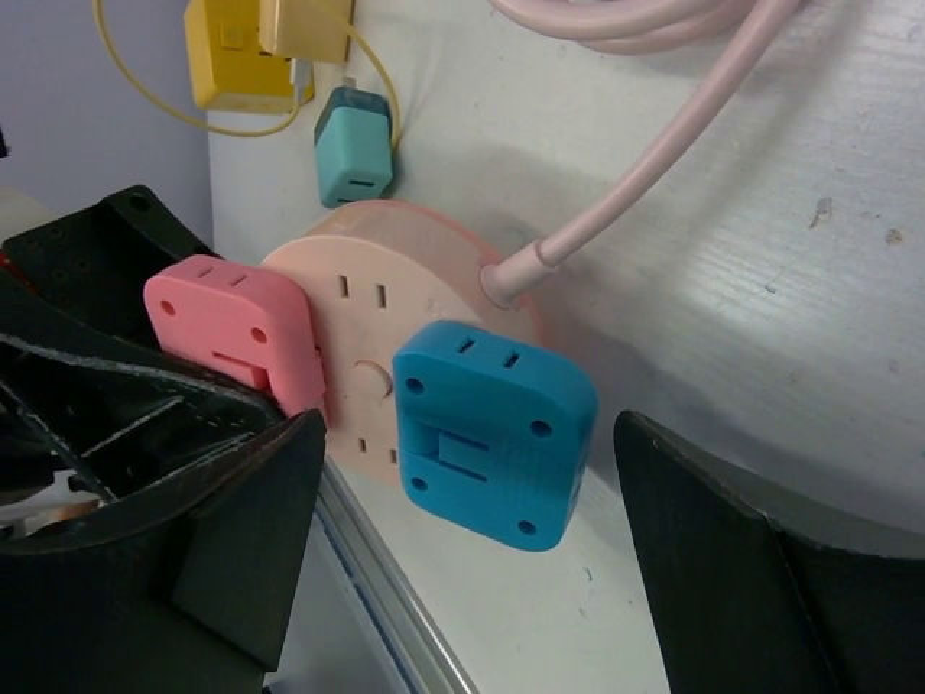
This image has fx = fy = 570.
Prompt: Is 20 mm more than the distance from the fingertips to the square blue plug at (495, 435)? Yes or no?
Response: Yes

